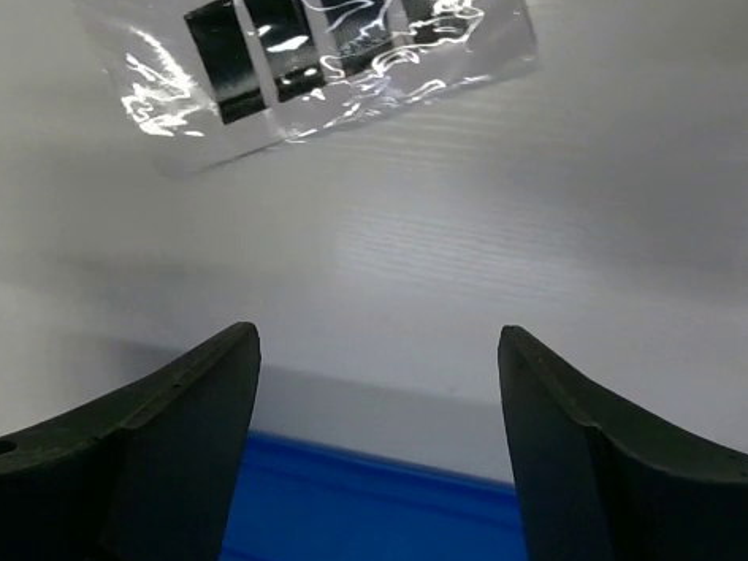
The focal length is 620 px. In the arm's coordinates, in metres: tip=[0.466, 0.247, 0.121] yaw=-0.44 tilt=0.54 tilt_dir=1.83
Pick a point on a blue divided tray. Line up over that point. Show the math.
Blue divided tray: pixel (360, 545)
Going straight down, the gripper lands at: (484, 196)
Offset right in the image ~ -0.035 m
Offset up in the image ~ -0.156 m
Image right, in the arm's axes = (cos(yaw), sin(yaw)) = (cos(-0.44), sin(-0.44)) = (0.905, -0.426)
Image up, in the arm's axes = (-sin(yaw), cos(yaw)) = (0.426, 0.905)
Move = offset right * image right + offset up * image up = -0.035 * (0.905, -0.426) + (-0.156) * (0.426, 0.905) = (-0.098, -0.126) m
New position = tip + move = (0.466, 0.247) + (-0.098, -0.126) = (0.368, 0.121) m
Distance to move = sqrt((-0.098)**2 + (-0.126)**2) = 0.160 m
Lined up before moving (within 0.02 m)? 0.160 >= 0.02, so no
